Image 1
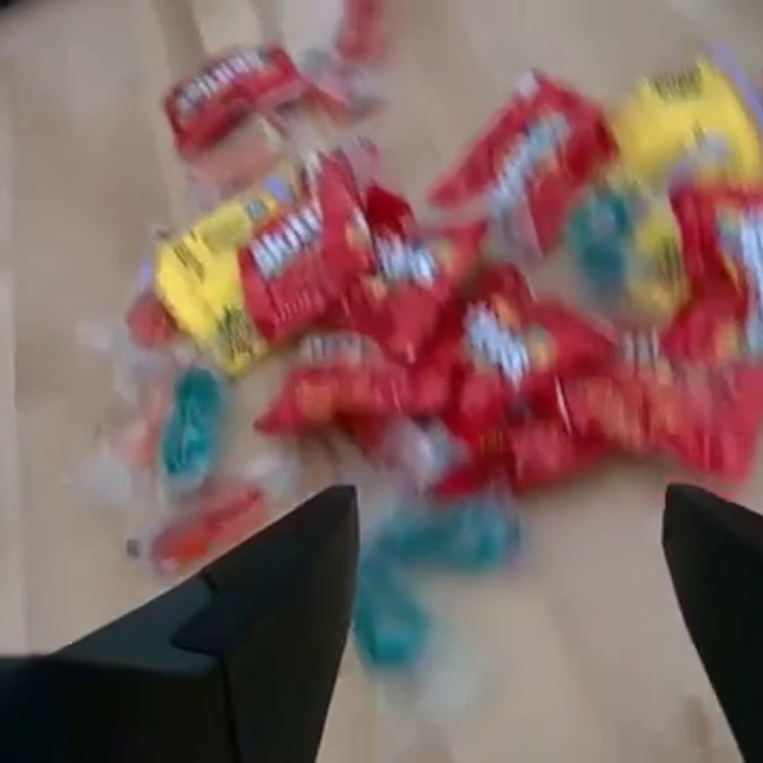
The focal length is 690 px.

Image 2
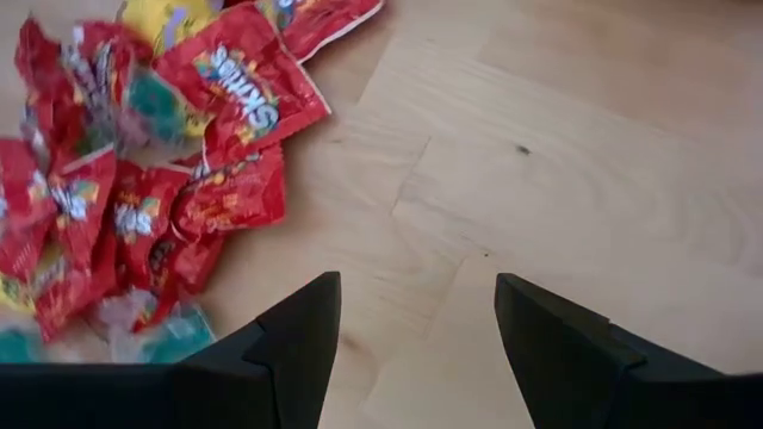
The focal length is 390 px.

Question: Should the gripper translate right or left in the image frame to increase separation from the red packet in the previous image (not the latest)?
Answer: left

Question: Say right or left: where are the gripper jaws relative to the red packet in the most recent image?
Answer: right

